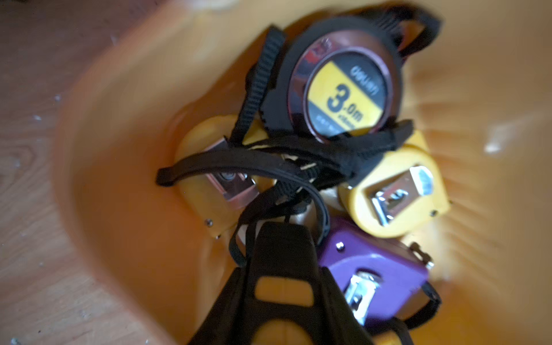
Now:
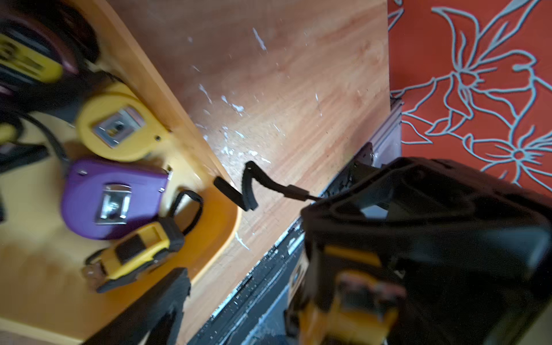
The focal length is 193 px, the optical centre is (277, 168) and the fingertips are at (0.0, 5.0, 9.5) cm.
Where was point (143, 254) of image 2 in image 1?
out of view
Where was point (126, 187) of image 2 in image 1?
[377, 278]
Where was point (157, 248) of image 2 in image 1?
out of view
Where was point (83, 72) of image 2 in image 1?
[389, 121]
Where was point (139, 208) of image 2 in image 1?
[378, 306]
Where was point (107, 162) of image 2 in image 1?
[365, 237]
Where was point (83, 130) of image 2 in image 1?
[358, 191]
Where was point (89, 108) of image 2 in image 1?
[380, 165]
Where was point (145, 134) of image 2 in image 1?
[423, 207]
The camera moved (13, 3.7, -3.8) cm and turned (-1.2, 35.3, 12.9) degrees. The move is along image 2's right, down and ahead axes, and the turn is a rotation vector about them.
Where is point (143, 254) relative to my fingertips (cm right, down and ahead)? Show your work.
Same point in image 1: out of view, so can't triangulate
Estimated depth ≈ 17.2 cm
Right of the camera ≈ -12.0 cm
Down from the camera ≈ 7.2 cm
From the fingertips = (right, down, depth) − fingertips = (-12.0, 7.2, 17.2) − (0.0, 5.0, 9.5) = (-12.0, 2.2, 7.7) cm
Would the fingertips close on that exact spot? no
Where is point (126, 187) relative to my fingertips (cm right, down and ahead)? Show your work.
Same point in image 1: (377, 278)
Lens distortion: small
Without the rotation = (377, 278) rotated by (1.2, -35.3, -12.9) degrees = (269, 250)
Shift in x = 269 − 126 = 143 px
Pixels from centre = 269 − 277 = -8 px
Depth = (focal length × move right − pixels from centre × move ahead) ÷ shift = (193 × 13 − (-8) × (-3.8)) ÷ 143 = (2509 − 30.4) ÷ 143 = 2478.6 ÷ 143 = 17.3 cm
Right of the camera = (x − centre x) × depth ÷ focal length = (126 − 277) × 17.3 ÷ 193 = -13.5 cm
Down from the camera = (y − centre y) × depth ÷ focal length = (187 − 168) × 17.3 ÷ 193 = 1.7 cm
From the fingertips = (right, down, depth) − fingertips = (-13.5, 1.7, 17.3) − (0.0, 5.0, 9.5) = (-13.5, -3.3, 7.8) cm
Would the fingertips close on that exact spot? no
